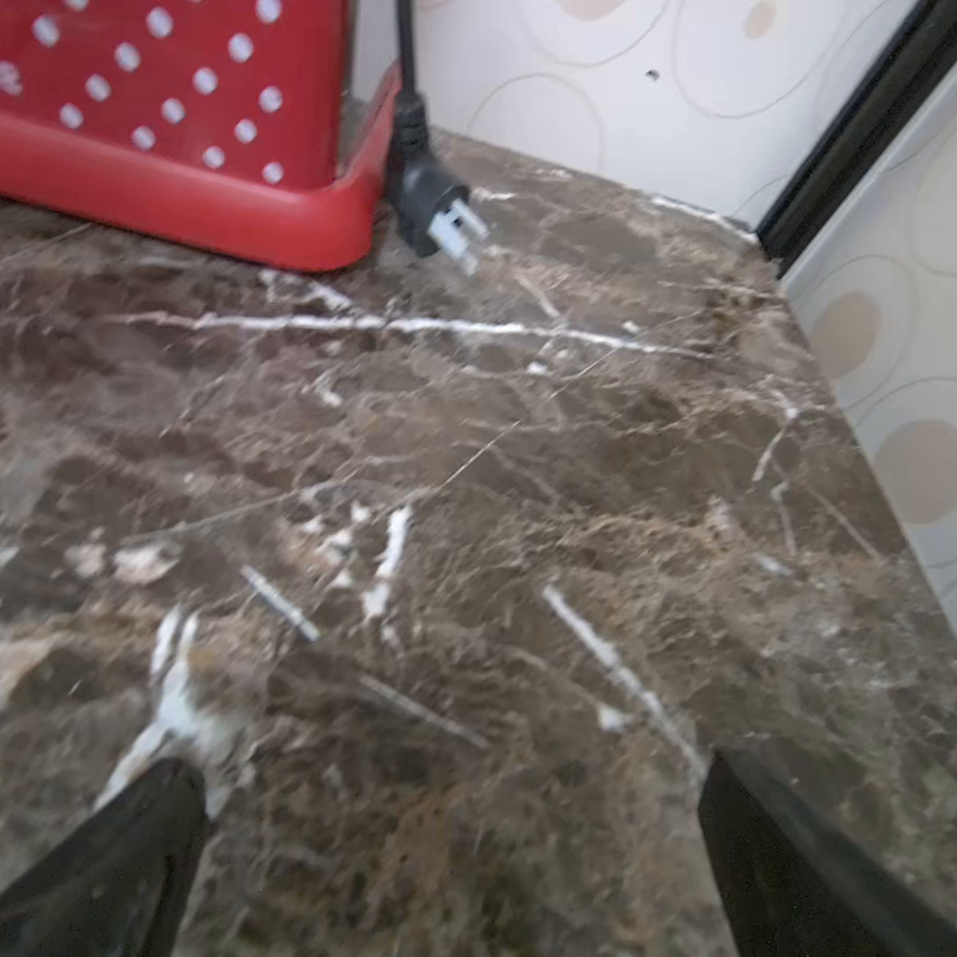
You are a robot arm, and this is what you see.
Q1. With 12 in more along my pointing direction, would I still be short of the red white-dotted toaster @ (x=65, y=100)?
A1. No.

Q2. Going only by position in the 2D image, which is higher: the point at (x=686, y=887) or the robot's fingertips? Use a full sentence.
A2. The robot's fingertips are higher in the 2D image.

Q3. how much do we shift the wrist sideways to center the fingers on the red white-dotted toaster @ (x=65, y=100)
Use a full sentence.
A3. The off-center distance of the red white-dotted toaster @ (x=65, y=100) from the gripper centerline is 135 mm left.

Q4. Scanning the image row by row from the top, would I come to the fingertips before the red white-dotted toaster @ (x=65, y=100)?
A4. No.

